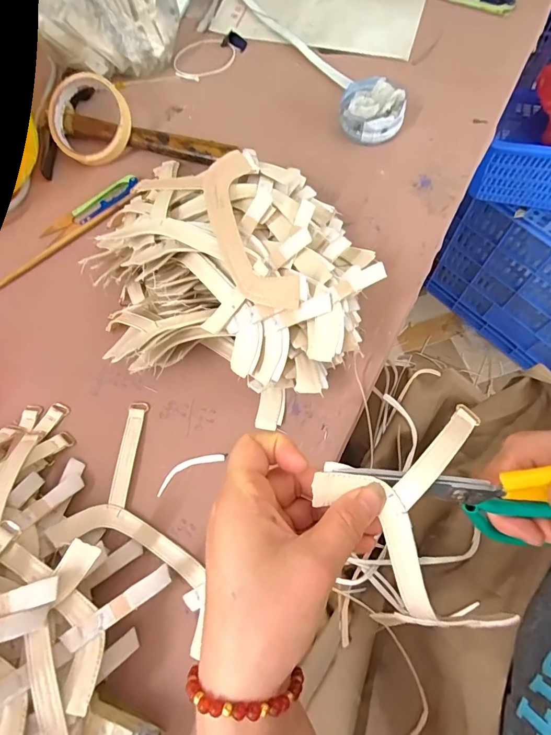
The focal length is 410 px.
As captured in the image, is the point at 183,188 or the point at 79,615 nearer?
the point at 79,615

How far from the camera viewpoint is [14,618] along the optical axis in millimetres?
249

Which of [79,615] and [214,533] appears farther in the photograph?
[79,615]

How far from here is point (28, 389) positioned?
0.38 meters

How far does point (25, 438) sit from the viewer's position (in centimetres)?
34.8

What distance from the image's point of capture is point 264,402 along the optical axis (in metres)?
0.36

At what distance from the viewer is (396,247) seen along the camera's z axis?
0.41 meters

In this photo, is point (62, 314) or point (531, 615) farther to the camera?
point (62, 314)

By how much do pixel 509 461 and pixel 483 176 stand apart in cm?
67.5

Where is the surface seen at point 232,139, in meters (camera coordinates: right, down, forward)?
(-0.050, -0.269, 0.480)

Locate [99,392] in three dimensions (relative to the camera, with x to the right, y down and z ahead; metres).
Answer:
(-0.164, 0.023, 0.379)

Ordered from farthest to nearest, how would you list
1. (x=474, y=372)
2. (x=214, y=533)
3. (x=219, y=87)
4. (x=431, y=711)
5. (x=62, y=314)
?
(x=474, y=372) → (x=219, y=87) → (x=62, y=314) → (x=431, y=711) → (x=214, y=533)

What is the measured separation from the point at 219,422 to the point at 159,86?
1.419 ft

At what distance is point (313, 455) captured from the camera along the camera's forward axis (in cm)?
34.1

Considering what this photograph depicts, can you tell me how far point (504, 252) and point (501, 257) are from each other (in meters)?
0.02

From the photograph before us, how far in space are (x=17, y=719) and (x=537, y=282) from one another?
3.423 ft

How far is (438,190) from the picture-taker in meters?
0.43

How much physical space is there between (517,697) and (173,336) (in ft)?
1.05

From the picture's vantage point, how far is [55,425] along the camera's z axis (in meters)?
0.36

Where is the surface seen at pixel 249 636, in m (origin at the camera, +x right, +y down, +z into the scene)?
(-0.011, 0.115, 0.175)

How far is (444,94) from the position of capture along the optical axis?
1.571 feet

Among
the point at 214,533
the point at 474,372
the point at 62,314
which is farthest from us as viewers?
the point at 474,372

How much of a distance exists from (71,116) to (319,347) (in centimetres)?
41.0
